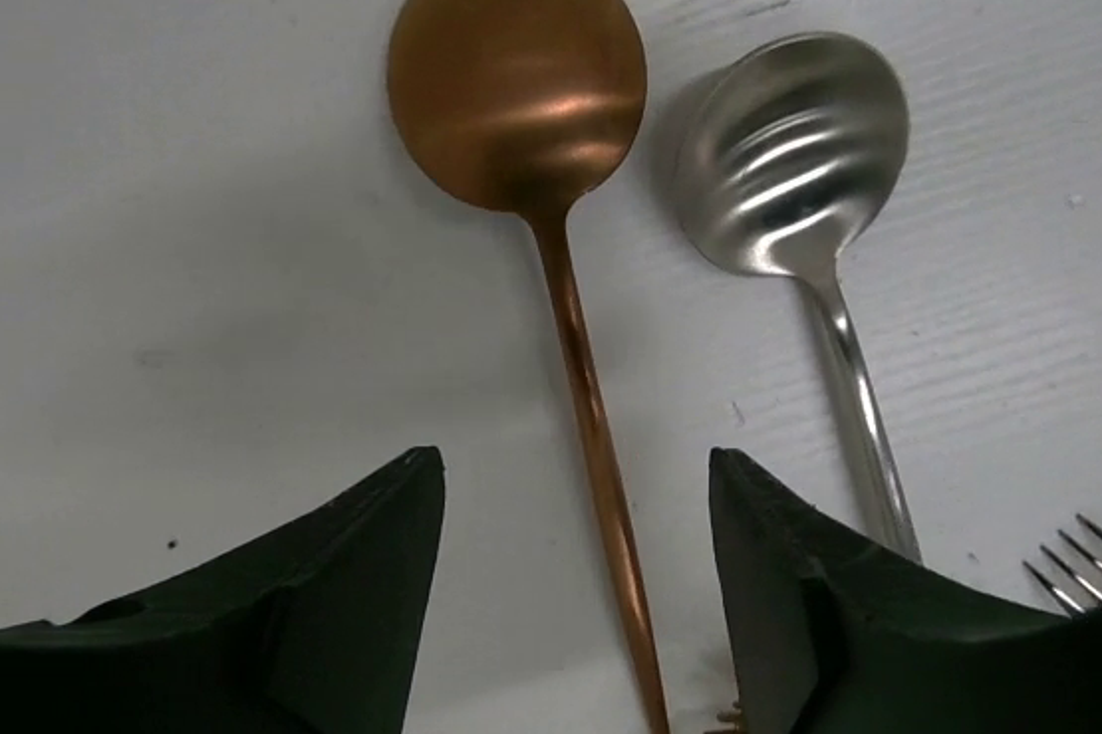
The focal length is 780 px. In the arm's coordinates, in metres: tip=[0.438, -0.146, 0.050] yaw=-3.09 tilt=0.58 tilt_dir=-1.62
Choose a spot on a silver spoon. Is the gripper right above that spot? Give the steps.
Silver spoon: pixel (795, 149)
Where the gripper would land: (567, 411)
Error right in the image ≈ 0.043 m
Error up in the image ≈ 0.058 m
Image right, in the arm's axes = (cos(yaw), sin(yaw)) = (cos(-3.09), sin(-3.09)) = (-0.999, -0.052)
Image up, in the arm's axes = (-sin(yaw), cos(yaw)) = (0.052, -0.999)
Move = error right × image right + error up × image up = 0.043 × (-0.999, -0.052) + 0.058 × (0.052, -0.999) = (-0.040, -0.060) m
Goal = tip + move = (0.438, -0.146) + (-0.040, -0.060) = (0.398, -0.206) m
Length of the move = √((-0.040)² + (-0.060)²) = 0.072 m
Lined up (within 0.02 m)? 0.072 ≥ 0.02, so no
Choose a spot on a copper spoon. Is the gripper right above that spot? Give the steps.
Copper spoon: pixel (519, 70)
Where the gripper would land: (567, 411)
Error right in the image ≈ -0.007 m
Error up in the image ≈ 0.072 m
Image right, in the arm's axes = (cos(yaw), sin(yaw)) = (cos(-3.09), sin(-3.09)) = (-0.999, -0.052)
Image up, in the arm's axes = (-sin(yaw), cos(yaw)) = (0.052, -0.999)
Move = error right × image right + error up × image up = -0.007 × (-0.999, -0.052) + 0.072 × (0.052, -0.999) = (0.011, -0.072) m
Goal = tip + move = (0.438, -0.146) + (0.011, -0.072) = (0.449, -0.218) m
Length of the move = √(0.011² + (-0.072)²) = 0.073 m
Lined up (within 0.02 m)? 0.073 ≥ 0.02, so no
